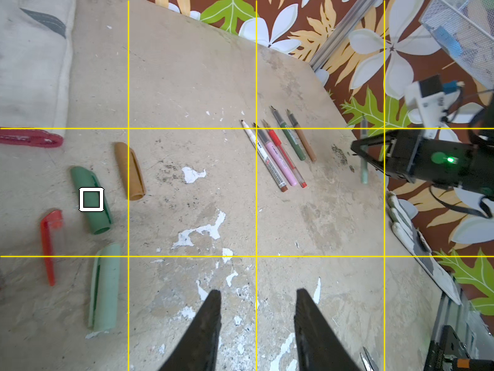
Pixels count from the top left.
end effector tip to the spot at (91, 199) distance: 0.164m
